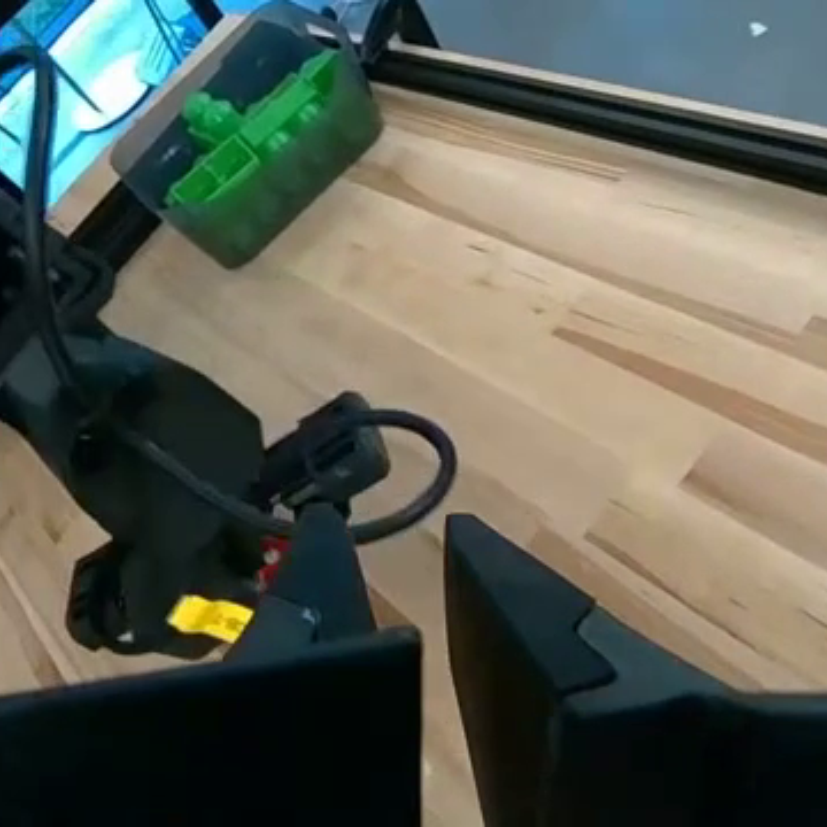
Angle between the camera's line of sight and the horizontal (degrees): 53
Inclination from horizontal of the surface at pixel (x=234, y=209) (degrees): 88
